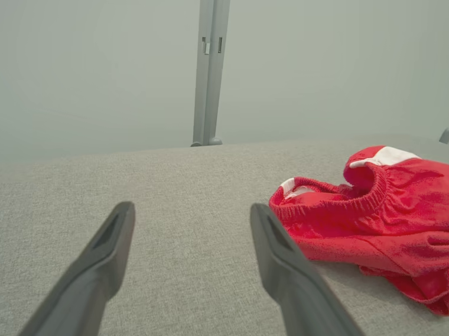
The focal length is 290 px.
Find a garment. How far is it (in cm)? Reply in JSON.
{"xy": [423, 213], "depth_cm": 22.3}
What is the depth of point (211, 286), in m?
0.23
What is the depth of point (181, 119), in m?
0.77
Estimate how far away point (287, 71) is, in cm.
78.2
